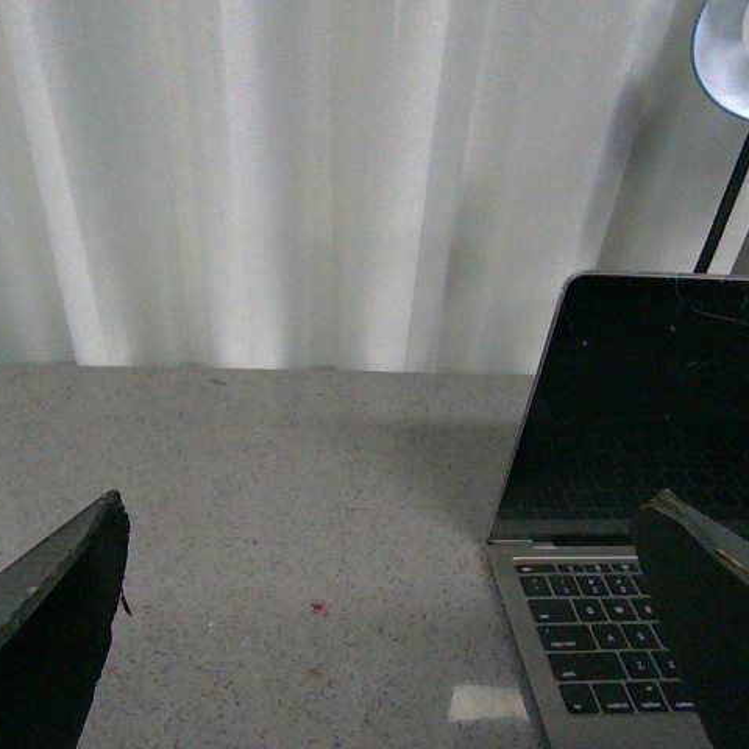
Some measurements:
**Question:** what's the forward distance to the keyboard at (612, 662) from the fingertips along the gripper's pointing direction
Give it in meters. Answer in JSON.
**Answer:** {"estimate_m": 0.147}

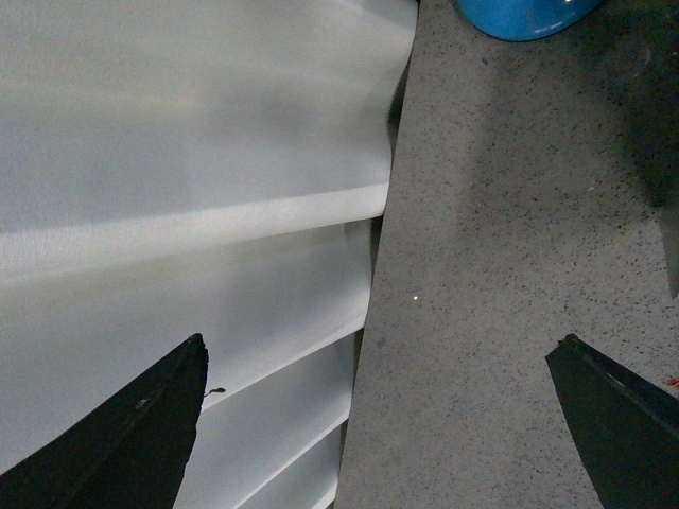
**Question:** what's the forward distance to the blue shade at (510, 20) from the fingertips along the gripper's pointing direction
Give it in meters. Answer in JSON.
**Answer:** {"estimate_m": 0.306}

